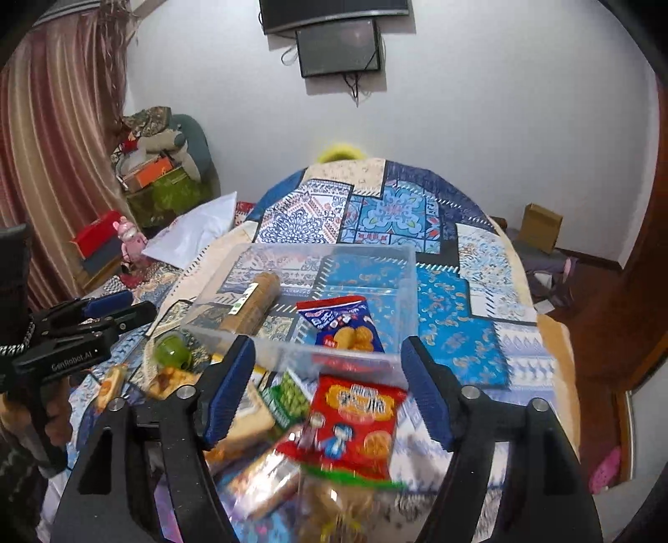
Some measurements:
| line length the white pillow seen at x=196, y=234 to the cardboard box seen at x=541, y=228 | 148.5 centimeters. |
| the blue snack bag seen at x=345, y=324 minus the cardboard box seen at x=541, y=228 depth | -61.5 centimeters. |
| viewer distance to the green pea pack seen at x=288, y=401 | 22.5 centimeters. |
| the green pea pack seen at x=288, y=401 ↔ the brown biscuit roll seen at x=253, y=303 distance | 14.5 centimeters. |
